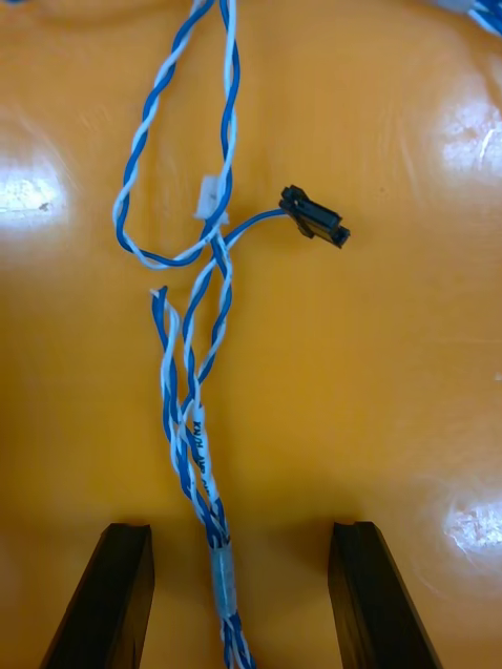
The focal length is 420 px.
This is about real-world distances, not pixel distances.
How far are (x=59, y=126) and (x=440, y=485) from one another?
0.374 feet

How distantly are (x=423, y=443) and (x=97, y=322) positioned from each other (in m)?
0.078

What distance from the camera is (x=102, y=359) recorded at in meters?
0.090

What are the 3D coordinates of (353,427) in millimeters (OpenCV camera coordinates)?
(23, 21, 95)

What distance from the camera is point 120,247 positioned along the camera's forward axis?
0.084m

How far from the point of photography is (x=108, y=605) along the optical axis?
0.252 feet

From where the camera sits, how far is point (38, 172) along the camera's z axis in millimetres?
80

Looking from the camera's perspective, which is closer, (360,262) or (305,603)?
(360,262)

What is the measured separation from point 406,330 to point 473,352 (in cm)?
1.6

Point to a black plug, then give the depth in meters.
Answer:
[315, 216], 0.074 meters

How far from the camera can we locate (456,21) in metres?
0.075

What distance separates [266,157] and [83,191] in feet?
0.120

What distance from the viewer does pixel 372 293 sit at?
87mm

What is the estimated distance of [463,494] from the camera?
0.329ft

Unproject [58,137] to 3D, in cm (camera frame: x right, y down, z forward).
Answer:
(-3.7, -3.8, 7.9)

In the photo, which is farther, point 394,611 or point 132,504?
point 132,504

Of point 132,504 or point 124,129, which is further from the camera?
point 132,504

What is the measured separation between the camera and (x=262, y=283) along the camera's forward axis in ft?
0.283
